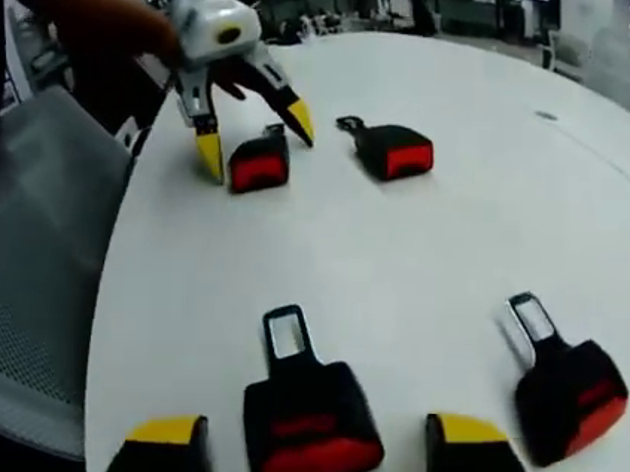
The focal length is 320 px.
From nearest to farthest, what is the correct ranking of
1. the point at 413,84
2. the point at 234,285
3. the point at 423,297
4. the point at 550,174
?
the point at 423,297, the point at 234,285, the point at 550,174, the point at 413,84

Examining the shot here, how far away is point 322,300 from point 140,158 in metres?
0.384

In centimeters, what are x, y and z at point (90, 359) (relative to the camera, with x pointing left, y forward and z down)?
(15.0, 15.8, 7.7)

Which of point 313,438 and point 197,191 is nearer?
point 313,438

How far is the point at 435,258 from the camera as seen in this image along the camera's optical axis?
187 millimetres

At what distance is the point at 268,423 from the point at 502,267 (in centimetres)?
16.3

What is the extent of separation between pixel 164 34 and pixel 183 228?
213 mm

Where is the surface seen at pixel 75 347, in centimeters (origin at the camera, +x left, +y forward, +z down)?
(18.6, 18.0, 7.9)

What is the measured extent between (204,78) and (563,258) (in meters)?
0.349

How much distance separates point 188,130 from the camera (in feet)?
1.503

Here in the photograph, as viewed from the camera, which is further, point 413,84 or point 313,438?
point 413,84

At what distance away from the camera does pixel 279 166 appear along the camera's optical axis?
25.9 cm

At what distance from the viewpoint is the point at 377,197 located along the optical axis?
0.794ft

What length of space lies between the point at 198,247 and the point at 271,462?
0.561 ft

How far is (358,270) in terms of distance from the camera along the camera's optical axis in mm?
188

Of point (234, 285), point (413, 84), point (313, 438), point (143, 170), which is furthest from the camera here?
point (413, 84)

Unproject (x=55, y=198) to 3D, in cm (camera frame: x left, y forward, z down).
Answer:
(26.7, 24.6, -5.1)

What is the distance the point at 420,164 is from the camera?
0.246 metres

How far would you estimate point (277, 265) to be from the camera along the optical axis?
199mm

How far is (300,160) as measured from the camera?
305 mm

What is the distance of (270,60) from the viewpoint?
29.6 centimetres

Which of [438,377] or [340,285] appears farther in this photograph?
[340,285]

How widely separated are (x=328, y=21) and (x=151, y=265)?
6231 millimetres
